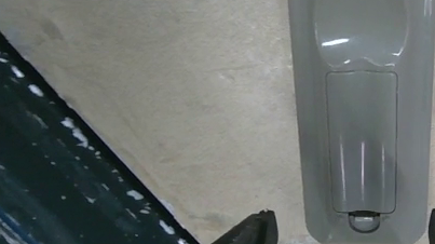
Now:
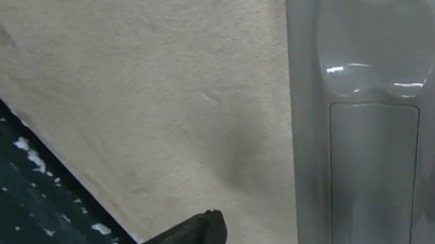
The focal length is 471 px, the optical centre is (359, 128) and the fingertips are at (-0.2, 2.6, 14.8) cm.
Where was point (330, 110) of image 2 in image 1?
[326, 78]
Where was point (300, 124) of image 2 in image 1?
[302, 95]
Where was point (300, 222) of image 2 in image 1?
[305, 180]
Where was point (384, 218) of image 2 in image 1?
[373, 166]
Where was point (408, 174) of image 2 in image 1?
[391, 130]
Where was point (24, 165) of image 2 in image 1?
[69, 141]
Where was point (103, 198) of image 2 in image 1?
[136, 168]
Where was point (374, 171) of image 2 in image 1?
[363, 127]
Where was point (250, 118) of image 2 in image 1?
[260, 92]
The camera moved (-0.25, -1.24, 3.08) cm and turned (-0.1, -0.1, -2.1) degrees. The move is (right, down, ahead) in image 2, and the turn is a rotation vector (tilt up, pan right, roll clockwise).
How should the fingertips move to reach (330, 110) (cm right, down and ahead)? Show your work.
Match in image 1: (326, 78)
Lens distortion: small
With the camera's turn undone = (326, 78) rotated by (0.1, 0.1, 2.1) degrees = (329, 76)
Disparity in y = 76 - 110 = -34 px
Pixels from centre = 76 - 128 = -52 px
Depth = (focal length * move down - pixels from centre * move ahead) / disparity = (471 * (-1.24) - (-52) * 3.08) / (-34) = (-584.04 - (-160.16)) / (-34) = -423.88 / (-34) = 12.5 cm
Right of the camera = (x - centre x) * depth / focal length = (330 - 359) * 12.5 / 471 = -0.8 cm
Down from the camera = (y - centre y) * depth / focal length = (110 - 128) * 12.5 / 471 = -0.5 cm
Offset = (right, down, depth) - fingertips = (-0.8, -0.5, 12.5) - (-0.2, 2.6, 14.8) = (-0.6, -3.1, -2.3) cm
Would closing now pinch that exact spot? no
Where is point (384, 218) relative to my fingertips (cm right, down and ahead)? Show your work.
Match in image 1: (373, 166)
Lens distortion: small
With the camera's turn undone = (373, 166) rotated by (0.1, 0.1, 2.1) degrees = (372, 166)
Disparity in y = 166 - 218 = -52 px
Pixels from centre = 166 - 128 = 38 px
Depth = (focal length * move down - pixels from centre * move ahead) / disparity = (471 * (-1.24) - 38 * 3.08) / (-52) = (-584.04 - 117.04) / (-52) = -701.08 / (-52) = 13.5 cm
Right of the camera = (x - centre x) * depth / focal length = (384 - 359) * 13.5 / 471 = 0.7 cm
Down from the camera = (y - centre y) * depth / focal length = (218 - 128) * 13.5 / 471 = 2.6 cm
Offset = (right, down, depth) - fingertips = (0.7, 2.6, 13.5) - (-0.2, 2.6, 14.8) = (0.9, 0.0, -1.3) cm
Would closing now pinch that exact spot? yes
